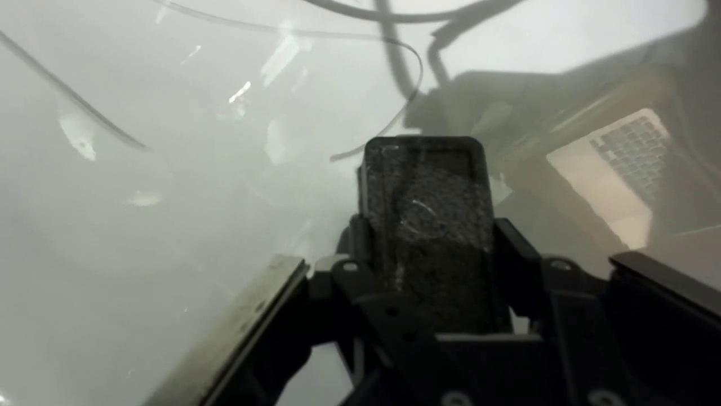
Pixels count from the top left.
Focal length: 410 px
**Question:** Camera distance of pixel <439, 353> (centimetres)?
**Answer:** 8.0cm.

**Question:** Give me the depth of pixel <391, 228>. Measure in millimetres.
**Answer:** 154mm.

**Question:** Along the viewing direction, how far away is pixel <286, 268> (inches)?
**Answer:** 4.6in.

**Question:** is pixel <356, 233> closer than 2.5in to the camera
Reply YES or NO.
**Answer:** NO.

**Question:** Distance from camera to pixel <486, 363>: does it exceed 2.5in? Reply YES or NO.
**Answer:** YES.

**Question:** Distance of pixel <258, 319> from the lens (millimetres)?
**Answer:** 98mm.

